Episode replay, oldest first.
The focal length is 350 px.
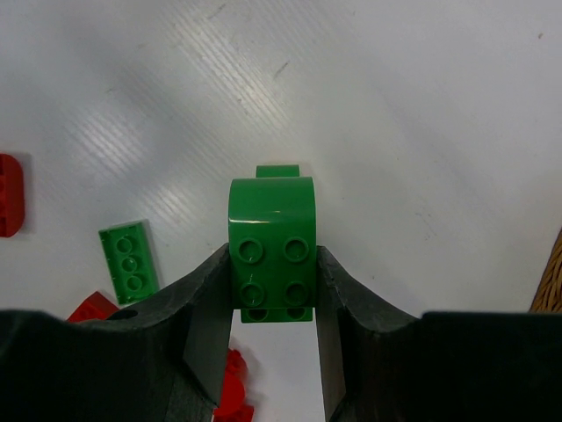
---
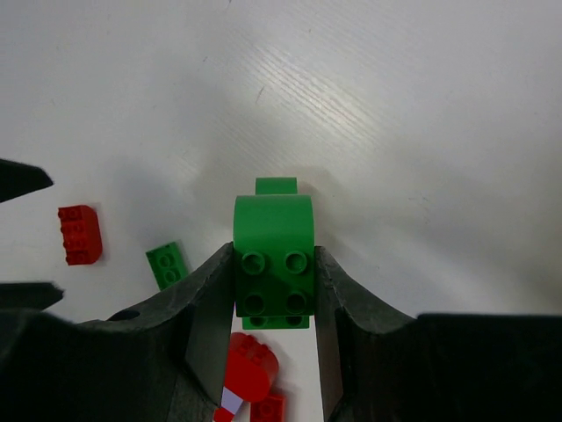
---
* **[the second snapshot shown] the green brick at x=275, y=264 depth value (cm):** 13.8
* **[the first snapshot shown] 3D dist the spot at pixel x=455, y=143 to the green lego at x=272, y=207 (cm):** 20.7
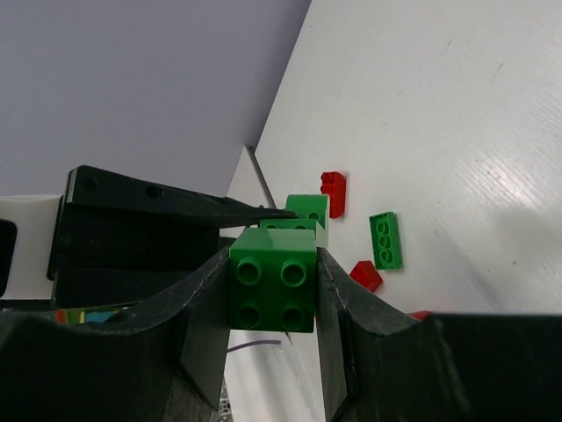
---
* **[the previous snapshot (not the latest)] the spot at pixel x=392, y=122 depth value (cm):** 28.3
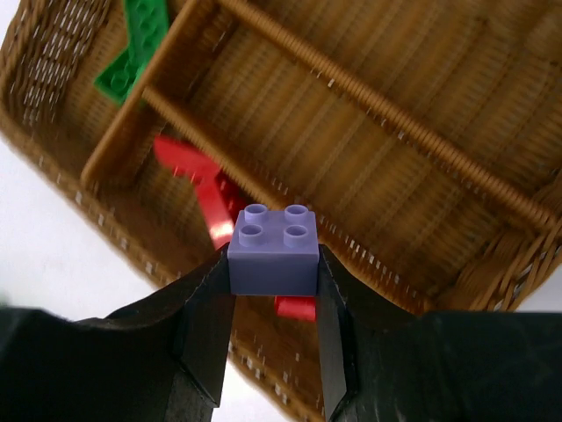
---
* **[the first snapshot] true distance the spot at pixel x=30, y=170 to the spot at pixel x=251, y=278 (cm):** 23.6
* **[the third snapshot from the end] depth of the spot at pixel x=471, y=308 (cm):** 28.6
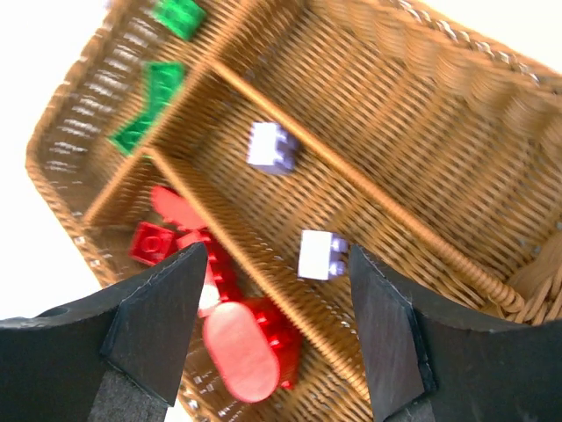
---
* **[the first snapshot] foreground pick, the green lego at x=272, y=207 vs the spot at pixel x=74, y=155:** green lego at x=272, y=207
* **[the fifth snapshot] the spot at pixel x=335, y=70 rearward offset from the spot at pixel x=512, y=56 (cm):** 8.5
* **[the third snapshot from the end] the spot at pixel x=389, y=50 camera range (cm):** 39.8
